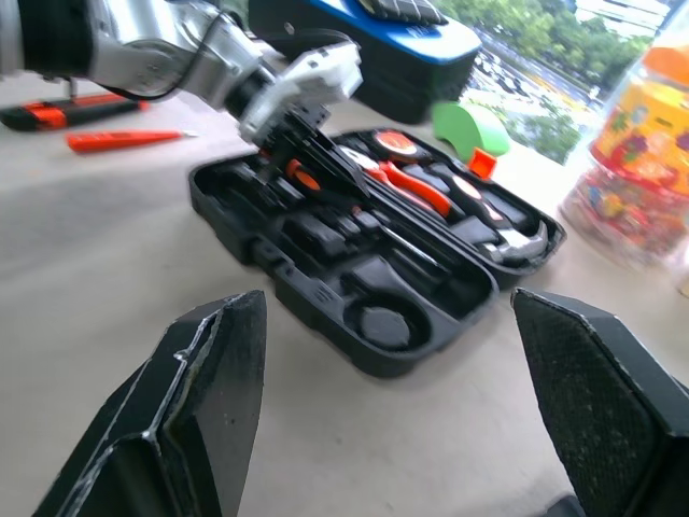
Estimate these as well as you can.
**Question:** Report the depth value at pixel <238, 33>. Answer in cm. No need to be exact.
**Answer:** 32

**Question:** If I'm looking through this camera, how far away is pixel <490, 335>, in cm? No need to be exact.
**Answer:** 30

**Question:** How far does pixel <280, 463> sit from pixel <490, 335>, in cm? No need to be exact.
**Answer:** 17

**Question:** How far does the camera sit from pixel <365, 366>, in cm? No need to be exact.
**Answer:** 26

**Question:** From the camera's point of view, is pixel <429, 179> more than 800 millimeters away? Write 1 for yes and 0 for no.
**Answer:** 0

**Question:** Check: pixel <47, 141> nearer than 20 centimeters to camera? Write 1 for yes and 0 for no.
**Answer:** 0

